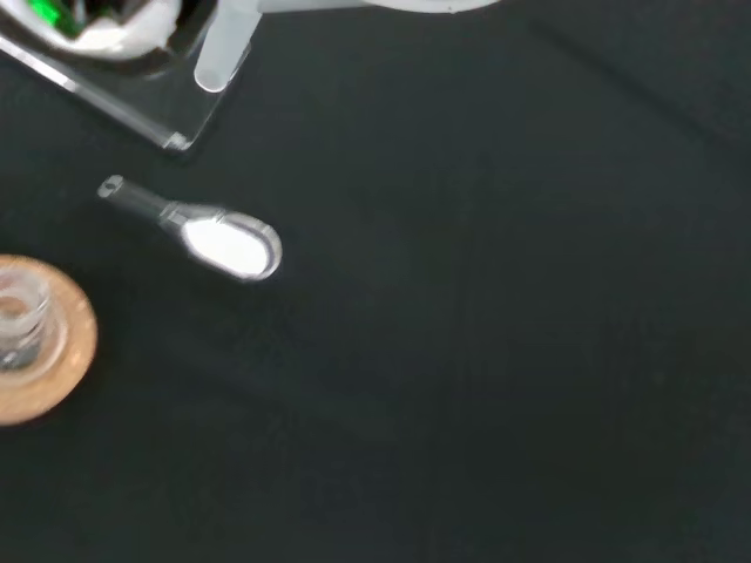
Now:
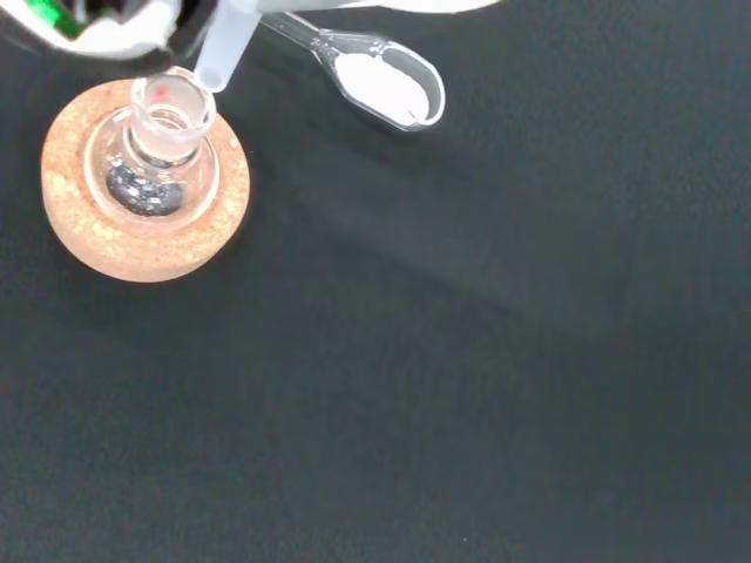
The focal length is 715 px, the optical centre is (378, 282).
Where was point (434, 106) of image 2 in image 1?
[272, 260]
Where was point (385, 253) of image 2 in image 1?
[223, 386]
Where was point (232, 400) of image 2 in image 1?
[75, 524]
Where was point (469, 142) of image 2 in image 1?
[303, 287]
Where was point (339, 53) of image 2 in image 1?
[187, 219]
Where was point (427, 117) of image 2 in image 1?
[264, 270]
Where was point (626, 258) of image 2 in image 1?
[440, 380]
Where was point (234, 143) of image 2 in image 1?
[82, 305]
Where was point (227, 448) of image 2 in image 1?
out of view
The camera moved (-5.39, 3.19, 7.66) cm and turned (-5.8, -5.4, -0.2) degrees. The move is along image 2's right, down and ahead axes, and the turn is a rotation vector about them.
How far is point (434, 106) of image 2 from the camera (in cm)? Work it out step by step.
In image 1: (272, 260)
Lens distortion: small
Corrected for the turn = (272, 260) rotated by (5.8, 5.4, 0.2) degrees = (340, 187)
Disparity in x = 340 − 434 = -94 px
Pixels from centre = 340 − 378 = -38 px
Depth = (focal length × move right − pixels from centre × move ahead) / disparity = (715 × (-5.39) − (-38) × 7.66) / (-94) = (-3853.85 − (-291.08)) / (-94) = -3562.77 / (-94) = 37.9 cm
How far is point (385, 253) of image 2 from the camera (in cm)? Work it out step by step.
In image 1: (223, 386)
Lens distortion: small
Corrected for the turn = (223, 386) rotated by (5.8, 5.4, 0.2) degrees = (293, 311)
Disparity in x = 293 − 385 = -92 px
Pixels from centre = 293 − 378 = -85 px
Depth = (focal length × move right − pixels from centre × move ahead) / disparity = (715 × (-5.39) − (-85) × 7.66) / (-92) = (-3853.85 − (-651.1)) / (-92) = -3202.75 / (-92) = 34.8 cm
